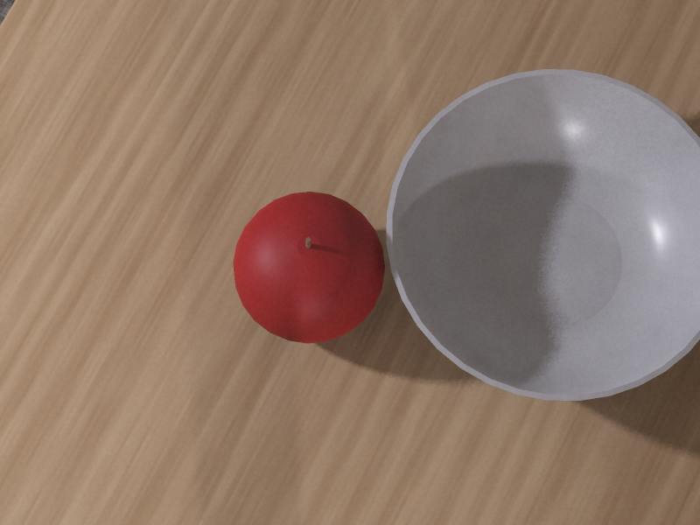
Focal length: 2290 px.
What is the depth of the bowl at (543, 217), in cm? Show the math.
Real size ≈ 17.7 cm
Endpoints: (543, 69), (543, 398)
Size in the image = 398 − 69 = 329 px
Distance from the camera = focal length × real size ÷ size in the image = 2290 × 17.7 ÷ 329 = 123.2 cm
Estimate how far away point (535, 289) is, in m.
1.212
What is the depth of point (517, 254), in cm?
121.8
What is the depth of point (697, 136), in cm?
118.7
